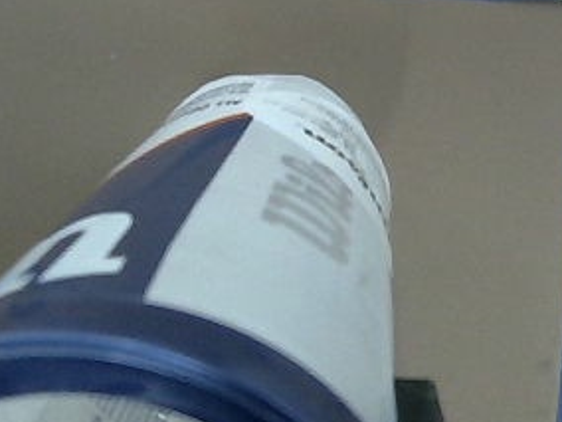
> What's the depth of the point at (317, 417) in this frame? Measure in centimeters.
Around 11 centimeters.
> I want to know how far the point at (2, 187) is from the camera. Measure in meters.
Around 0.32 meters.
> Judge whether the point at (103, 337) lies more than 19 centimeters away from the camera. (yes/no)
No.
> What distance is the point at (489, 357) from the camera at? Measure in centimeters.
Around 36 centimeters.
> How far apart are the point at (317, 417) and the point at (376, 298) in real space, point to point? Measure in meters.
Around 0.05 meters.
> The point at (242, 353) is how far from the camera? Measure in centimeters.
Around 11 centimeters.
